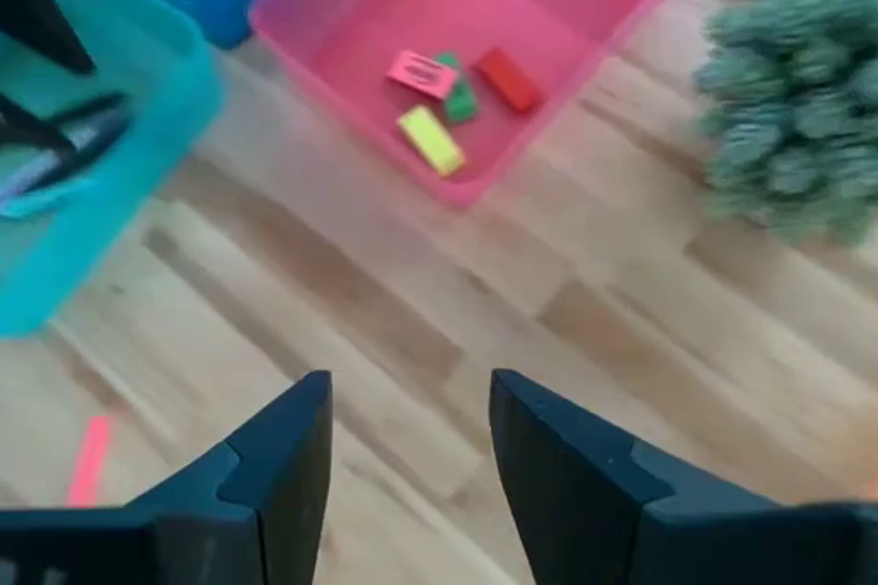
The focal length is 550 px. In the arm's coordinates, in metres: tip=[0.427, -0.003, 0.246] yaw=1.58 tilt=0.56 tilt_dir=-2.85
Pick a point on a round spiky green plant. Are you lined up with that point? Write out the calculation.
Round spiky green plant: pixel (800, 74)
Where the gripper would land: (452, 396)
Error right in the image ≈ 0.162 m
Error up in the image ≈ 0.143 m
Image right, in the arm's axes = (cos(yaw), sin(yaw)) = (cos(1.58), sin(1.58)) = (-0.009, 1.000)
Image up, in the arm's axes = (-sin(yaw), cos(yaw)) = (-1.000, -0.009)
Move = error right * image right + error up * image up = 0.162 * (-0.009, 1.000) + 0.143 * (-1.000, -0.009) = (-0.144, 0.161) m
Target = tip + move = (0.427, -0.003) + (-0.144, 0.161) = (0.283, 0.158) m
Length of the move = sqrt((-0.144)^2 + 0.161^2) = 0.216 m
Lined up (within 0.02 m)? 0.216 >= 0.02, so no
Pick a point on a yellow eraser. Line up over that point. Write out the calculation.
Yellow eraser: pixel (428, 135)
Where the gripper would land: (452, 396)
Error right in the image ≈ -0.011 m
Error up in the image ≈ 0.174 m
Image right, in the arm's axes = (cos(yaw), sin(yaw)) = (cos(1.58), sin(1.58)) = (-0.009, 1.000)
Image up, in the arm's axes = (-sin(yaw), cos(yaw)) = (-1.000, -0.009)
Move = error right * image right + error up * image up = -0.011 * (-0.009, 1.000) + 0.174 * (-1.000, -0.009) = (-0.174, -0.013) m
Target = tip + move = (0.427, -0.003) + (-0.174, -0.013) = (0.253, -0.016) m
Length of the move = sqrt((-0.174)^2 + (-0.013)^2) = 0.174 m
Already lined up (within 0.02 m)? 0.174 >= 0.02, so no
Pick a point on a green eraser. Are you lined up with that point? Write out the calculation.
Green eraser: pixel (462, 98)
Where the gripper would land: (452, 396)
Error right in the image ≈ 0.013 m
Error up in the image ≈ 0.200 m
Image right, in the arm's axes = (cos(yaw), sin(yaw)) = (cos(1.58), sin(1.58)) = (-0.009, 1.000)
Image up, in the arm's axes = (-sin(yaw), cos(yaw)) = (-1.000, -0.009)
Move = error right * image right + error up * image up = 0.013 * (-0.009, 1.000) + 0.200 * (-1.000, -0.009) = (-0.200, 0.011) m
Target = tip + move = (0.427, -0.003) + (-0.200, 0.011) = (0.227, 0.008) m
Length of the move = sqrt((-0.200)^2 + 0.011^2) = 0.200 m
Lined up (within 0.02 m)? 0.200 >= 0.02, so no
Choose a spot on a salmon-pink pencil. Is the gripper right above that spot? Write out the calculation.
Salmon-pink pencil: pixel (94, 444)
Where the gripper would land: (452, 396)
Error right in the image ≈ -0.246 m
Error up in the image ≈ -0.033 m
Image right, in the arm's axes = (cos(yaw), sin(yaw)) = (cos(1.58), sin(1.58)) = (-0.009, 1.000)
Image up, in the arm's axes = (-sin(yaw), cos(yaw)) = (-1.000, -0.009)
Move = error right * image right + error up * image up = -0.246 * (-0.009, 1.000) + (-0.033) * (-1.000, -0.009) = (0.035, -0.246) m
Target = tip + move = (0.427, -0.003) + (0.035, -0.246) = (0.462, -0.249) m
Length of the move = sqrt(0.035^2 + (-0.246)^2) = 0.248 m
Lined up (within 0.02 m)? 0.248 >= 0.02, so no
